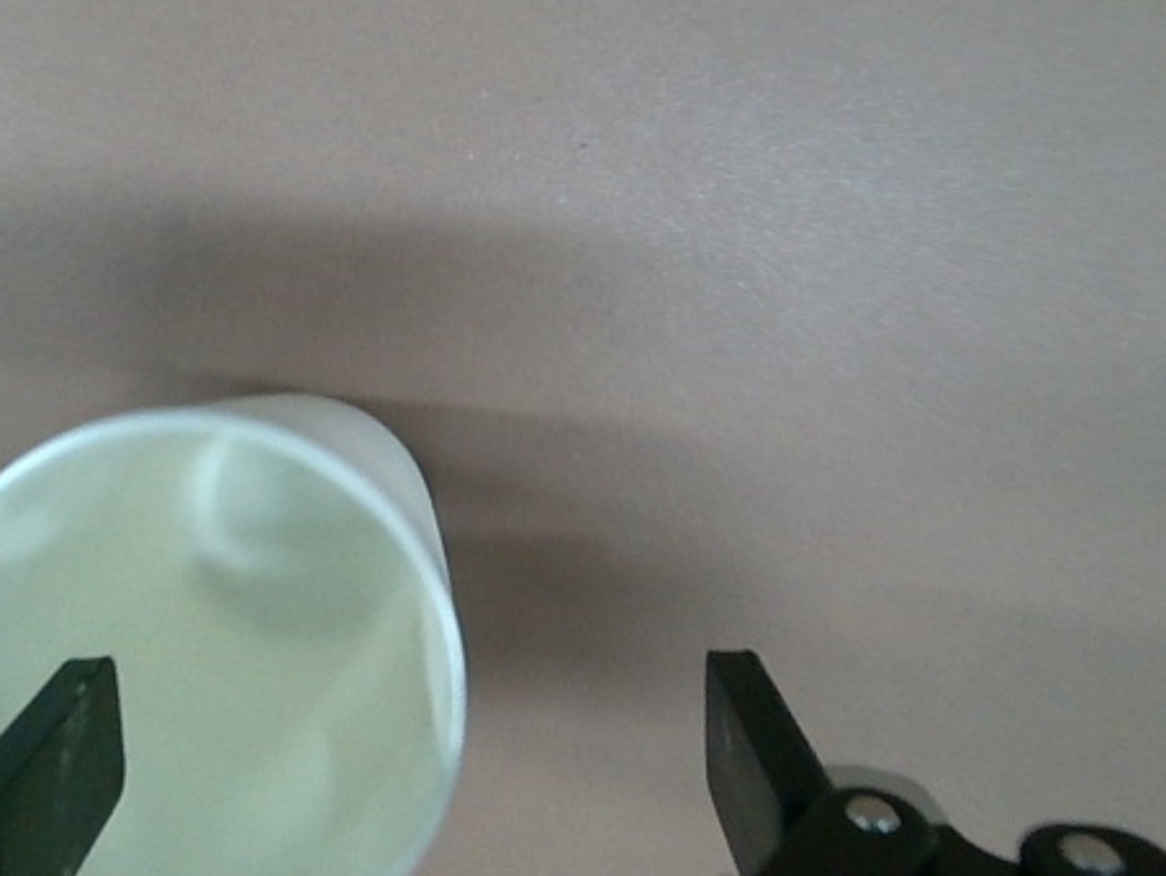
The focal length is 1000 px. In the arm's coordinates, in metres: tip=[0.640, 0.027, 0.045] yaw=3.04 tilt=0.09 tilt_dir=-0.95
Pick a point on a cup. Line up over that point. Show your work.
Cup: pixel (247, 548)
Going straight down, the gripper lands at: (439, 577)
Offset right in the picture ≈ -0.041 m
Offset up in the picture ≈ 0.006 m
Picture right, in the arm's axes = (cos(yaw), sin(yaw)) = (cos(3.04), sin(3.04)) = (-0.995, 0.101)
Picture up, in the arm's axes = (-sin(yaw), cos(yaw)) = (-0.101, -0.995)
Move = offset right * picture right + offset up * picture up = -0.041 * (-0.995, 0.101) + 0.006 * (-0.101, -0.995) = (0.040, -0.010) m
Goal = tip + move = (0.640, 0.027) + (0.040, -0.010) = (0.680, 0.017) m
Length of the move = sqrt(0.040^2 + (-0.010)^2) = 0.041 m
Lined up to begin with (within 0.02 m)? 0.041 >= 0.02, so no
